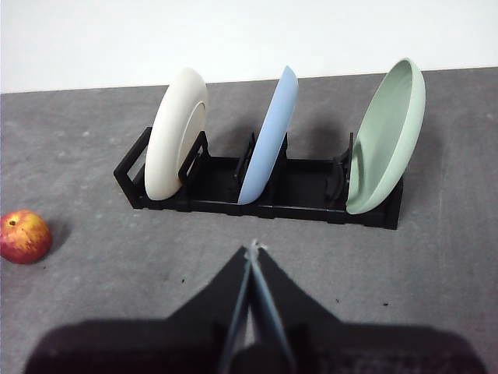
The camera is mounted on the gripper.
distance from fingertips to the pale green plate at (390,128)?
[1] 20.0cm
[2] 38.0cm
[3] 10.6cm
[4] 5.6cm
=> [2] 38.0cm
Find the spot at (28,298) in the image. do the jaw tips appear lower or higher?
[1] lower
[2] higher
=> [2] higher
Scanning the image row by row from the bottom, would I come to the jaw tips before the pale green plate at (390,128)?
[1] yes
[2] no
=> [1] yes
